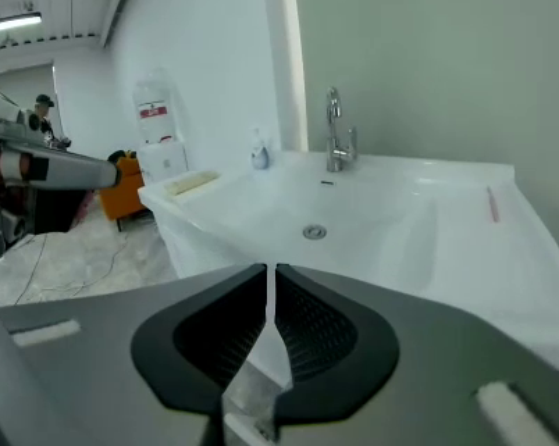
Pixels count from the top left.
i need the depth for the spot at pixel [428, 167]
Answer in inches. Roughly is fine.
Approximately 20 in.

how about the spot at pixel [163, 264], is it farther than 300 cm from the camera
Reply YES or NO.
NO.

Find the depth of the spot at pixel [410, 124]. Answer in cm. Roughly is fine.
Approximately 58 cm.

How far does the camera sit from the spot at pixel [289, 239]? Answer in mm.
Approximately 615 mm.

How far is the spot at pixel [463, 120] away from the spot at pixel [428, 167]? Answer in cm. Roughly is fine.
Approximately 22 cm.

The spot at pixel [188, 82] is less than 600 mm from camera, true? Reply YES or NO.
NO.

